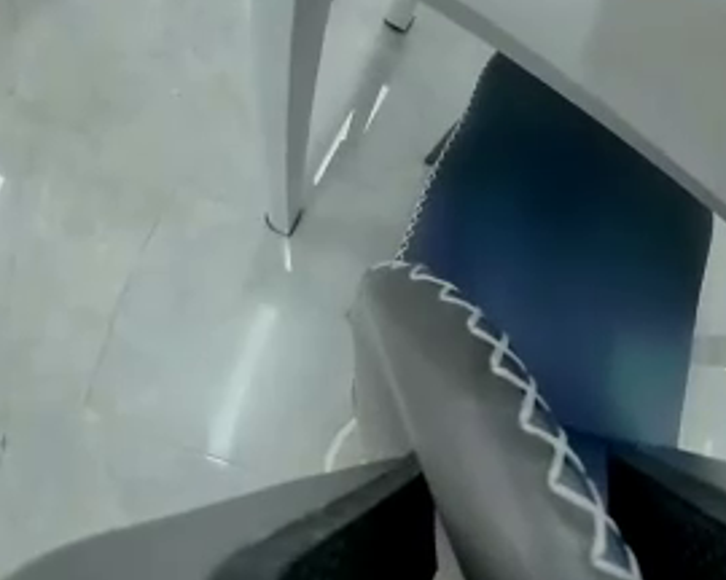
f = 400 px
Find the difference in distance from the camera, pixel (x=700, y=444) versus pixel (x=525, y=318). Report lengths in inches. 21.1 inches
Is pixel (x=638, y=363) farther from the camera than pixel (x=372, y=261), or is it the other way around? Pixel (x=372, y=261)
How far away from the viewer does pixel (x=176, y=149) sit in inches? 28.3 inches
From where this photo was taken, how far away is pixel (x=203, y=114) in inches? 28.7 inches
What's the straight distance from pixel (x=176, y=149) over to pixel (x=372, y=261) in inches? 15.9 inches
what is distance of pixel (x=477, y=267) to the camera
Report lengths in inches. 13.3 inches
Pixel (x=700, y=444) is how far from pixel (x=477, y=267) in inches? 44.2 inches
